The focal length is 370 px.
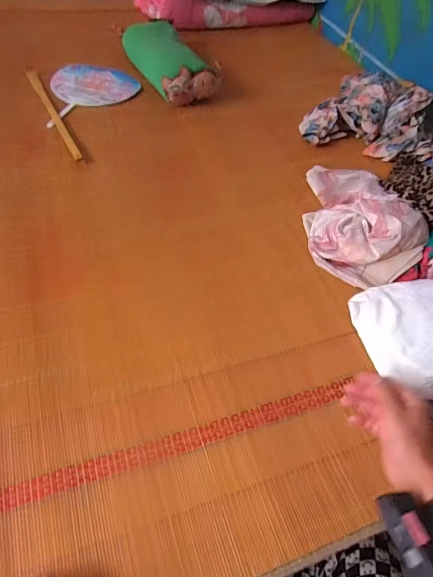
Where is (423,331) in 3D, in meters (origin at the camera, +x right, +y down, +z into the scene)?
(0.308, 0.065, 0.556)

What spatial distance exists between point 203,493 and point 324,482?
0.155m

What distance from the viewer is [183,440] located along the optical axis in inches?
19.36

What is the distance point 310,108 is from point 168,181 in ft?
1.656

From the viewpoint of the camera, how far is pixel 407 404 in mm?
431

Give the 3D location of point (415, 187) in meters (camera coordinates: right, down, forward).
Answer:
(0.383, -0.194, 0.722)

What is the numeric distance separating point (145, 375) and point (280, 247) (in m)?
0.343

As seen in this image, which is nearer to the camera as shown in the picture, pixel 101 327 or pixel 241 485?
pixel 241 485

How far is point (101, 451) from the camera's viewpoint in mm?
477

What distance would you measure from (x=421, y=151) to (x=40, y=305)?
0.909 m

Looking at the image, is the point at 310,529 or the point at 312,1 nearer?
the point at 310,529

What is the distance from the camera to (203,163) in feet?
2.728

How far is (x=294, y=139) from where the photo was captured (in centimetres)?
92.2

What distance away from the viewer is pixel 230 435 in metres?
0.499

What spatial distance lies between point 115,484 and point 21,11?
157.4cm

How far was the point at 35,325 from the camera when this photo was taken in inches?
22.54

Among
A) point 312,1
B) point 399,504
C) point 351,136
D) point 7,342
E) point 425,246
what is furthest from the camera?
point 312,1

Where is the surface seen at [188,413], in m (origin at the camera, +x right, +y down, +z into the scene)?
(-0.038, 0.171, 0.512)

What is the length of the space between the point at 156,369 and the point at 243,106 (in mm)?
807

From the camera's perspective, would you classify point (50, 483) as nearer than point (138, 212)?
Yes

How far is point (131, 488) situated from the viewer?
456 millimetres

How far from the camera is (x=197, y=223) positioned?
27.39 inches

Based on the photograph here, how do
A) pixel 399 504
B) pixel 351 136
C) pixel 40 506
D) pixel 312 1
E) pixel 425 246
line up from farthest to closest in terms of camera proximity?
1. pixel 312 1
2. pixel 351 136
3. pixel 425 246
4. pixel 40 506
5. pixel 399 504
